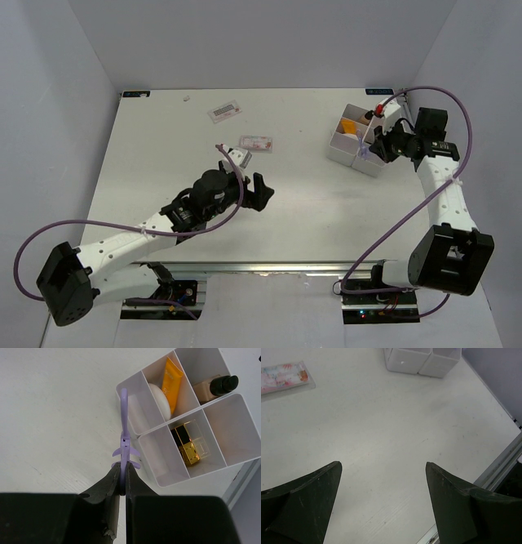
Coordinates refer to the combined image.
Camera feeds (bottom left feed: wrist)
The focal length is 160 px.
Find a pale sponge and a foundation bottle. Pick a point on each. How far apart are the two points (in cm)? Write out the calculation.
Pale sponge: at (159, 399), depth ≈ 25.2 cm
Foundation bottle: at (212, 387), depth ≈ 21.8 cm
Difference across the image ≈ 6.7 cm
Depth difference = 25.2 - 21.8 = 3.4 cm
Total distance = √(difference across the image² + depth difference²) = √(6.7² + 3.4²) = 7.5 cm
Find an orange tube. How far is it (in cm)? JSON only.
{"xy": [171, 378], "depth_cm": 24.4}
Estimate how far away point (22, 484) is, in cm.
31.2
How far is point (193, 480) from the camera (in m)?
0.34
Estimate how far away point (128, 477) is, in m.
0.10
